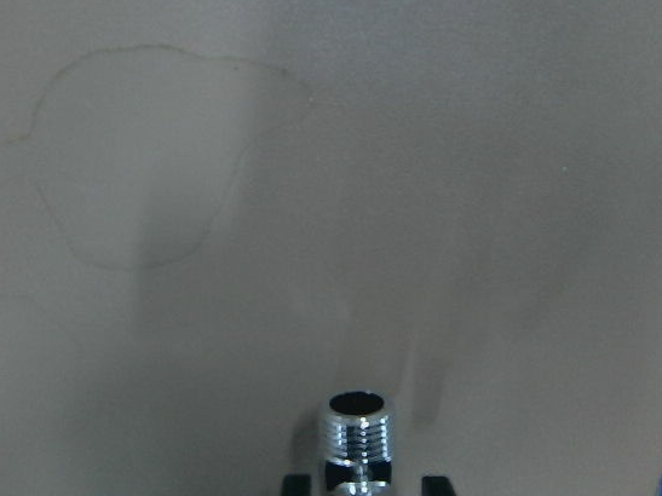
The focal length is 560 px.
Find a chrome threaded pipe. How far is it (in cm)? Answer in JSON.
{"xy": [356, 426], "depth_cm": 14.4}
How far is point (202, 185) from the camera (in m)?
0.170
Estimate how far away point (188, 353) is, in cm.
17.7
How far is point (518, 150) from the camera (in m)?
0.171
